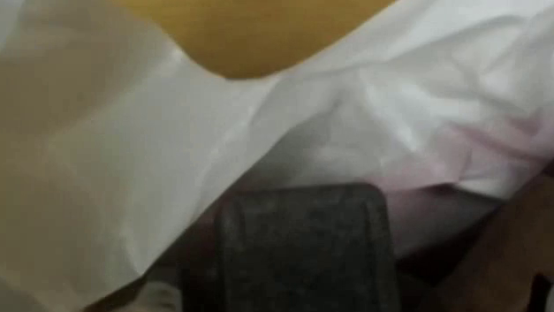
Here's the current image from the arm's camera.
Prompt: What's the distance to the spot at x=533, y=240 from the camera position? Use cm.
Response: 17.9 cm

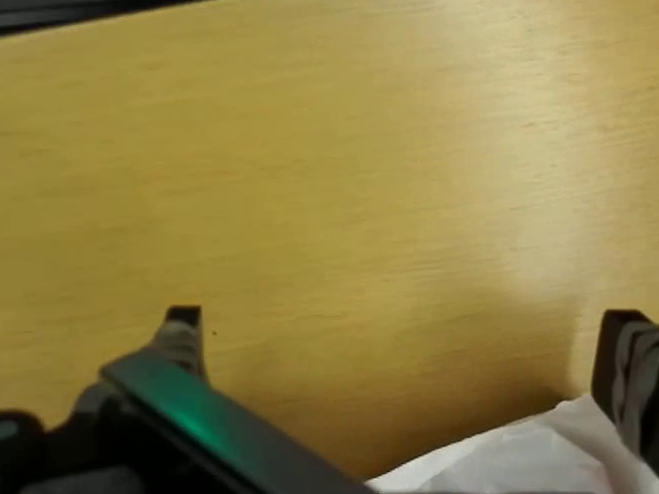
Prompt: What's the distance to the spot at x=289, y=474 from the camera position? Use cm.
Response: 8.9 cm

